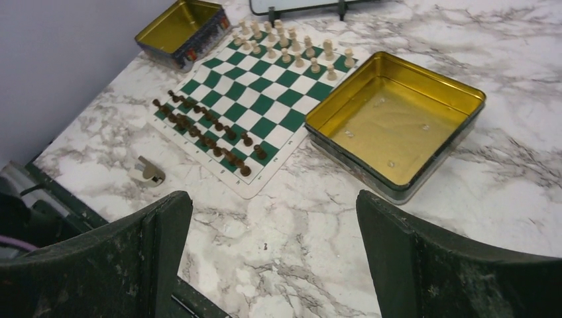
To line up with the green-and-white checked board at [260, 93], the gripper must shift left.
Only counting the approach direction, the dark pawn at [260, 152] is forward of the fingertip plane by 8.5 inches.
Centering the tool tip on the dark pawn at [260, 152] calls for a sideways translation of 1.1 inches to the left.
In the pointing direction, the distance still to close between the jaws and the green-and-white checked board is 14.1 inches.
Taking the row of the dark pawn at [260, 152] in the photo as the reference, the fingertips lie below it.
